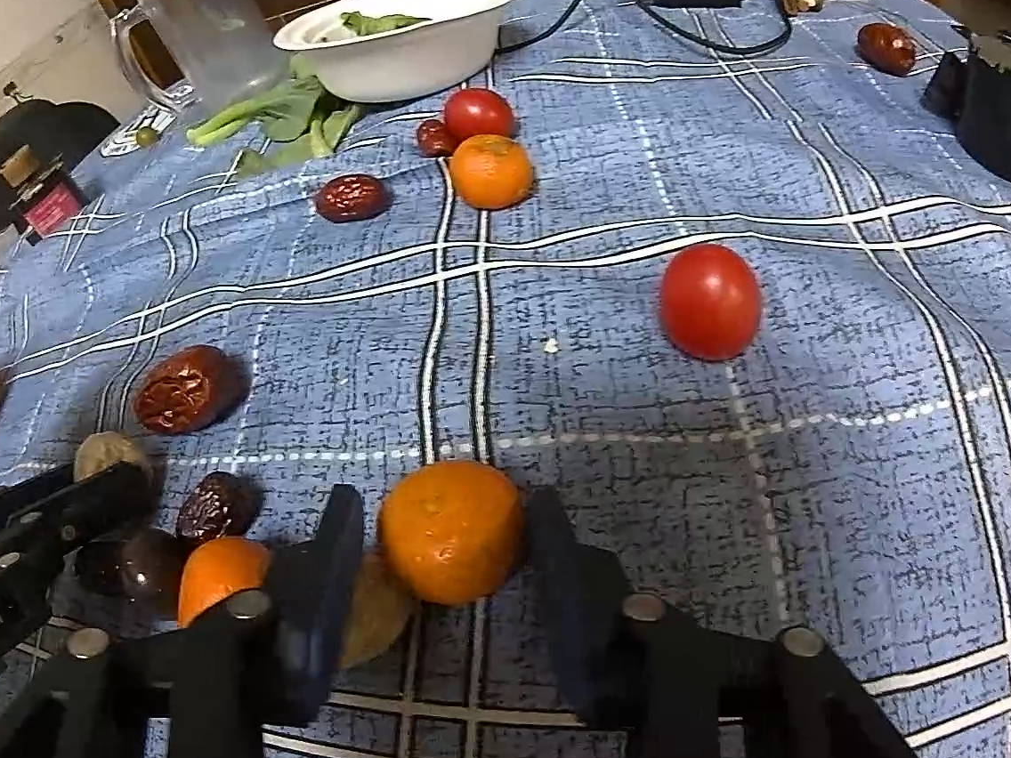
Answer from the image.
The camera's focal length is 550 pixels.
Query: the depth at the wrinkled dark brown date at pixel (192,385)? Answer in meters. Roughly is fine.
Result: 0.17 meters
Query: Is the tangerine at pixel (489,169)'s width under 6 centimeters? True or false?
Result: true
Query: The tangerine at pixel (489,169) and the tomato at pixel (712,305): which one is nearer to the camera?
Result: the tomato
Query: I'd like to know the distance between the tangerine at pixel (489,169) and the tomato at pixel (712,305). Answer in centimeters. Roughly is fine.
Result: 11 centimeters
